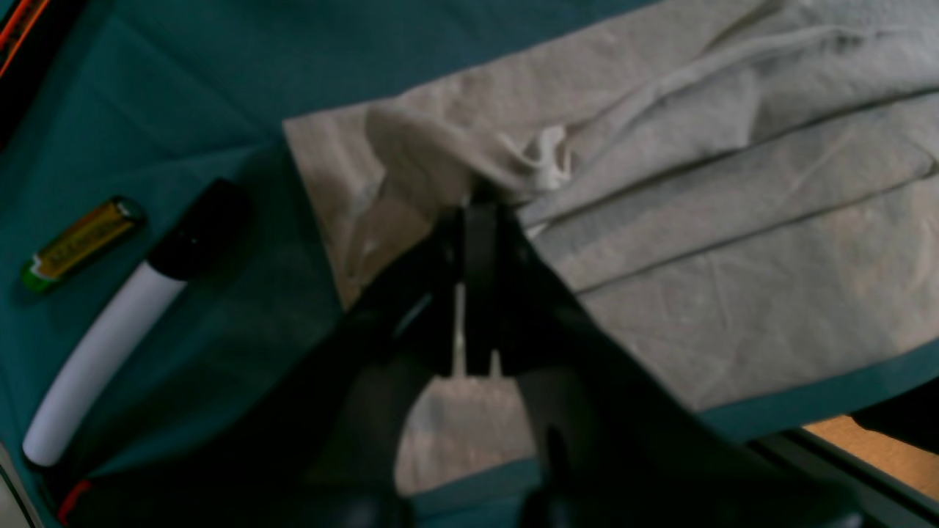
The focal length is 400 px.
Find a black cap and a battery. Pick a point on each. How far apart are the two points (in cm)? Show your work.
Black cap: pixel (204, 228), depth ~ 15.2 cm
Battery: pixel (83, 243), depth ~ 14.6 cm
Offset across the image ~ 4.3 cm
Depth offset = 15.2 - 14.6 = 0.6 cm
Distance = sqrt(offset across the image**2 + depth offset**2) = sqrt(4.3**2 + 0.6**2) = 4.3 cm
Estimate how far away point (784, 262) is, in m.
0.173
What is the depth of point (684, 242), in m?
0.169
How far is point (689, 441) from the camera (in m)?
0.053
